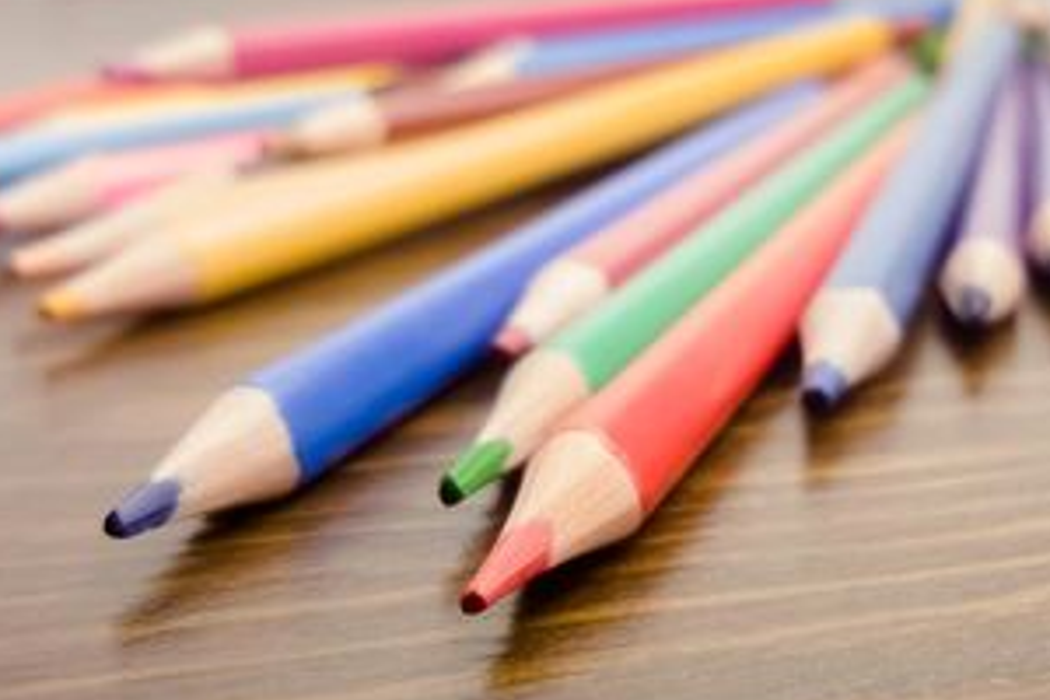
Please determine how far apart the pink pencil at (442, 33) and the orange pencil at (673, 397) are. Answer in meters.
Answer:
Roughly 0.169 m.
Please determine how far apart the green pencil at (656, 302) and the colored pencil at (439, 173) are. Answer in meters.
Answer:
Roughly 0.064 m.
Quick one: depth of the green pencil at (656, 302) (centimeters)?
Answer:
Close to 21.3 cm.
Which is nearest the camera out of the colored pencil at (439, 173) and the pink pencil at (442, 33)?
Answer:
the colored pencil
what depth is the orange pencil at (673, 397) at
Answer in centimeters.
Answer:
Roughly 19.3 cm.
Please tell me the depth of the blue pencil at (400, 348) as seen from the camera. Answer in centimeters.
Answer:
It's roughly 20.6 cm from the lens.
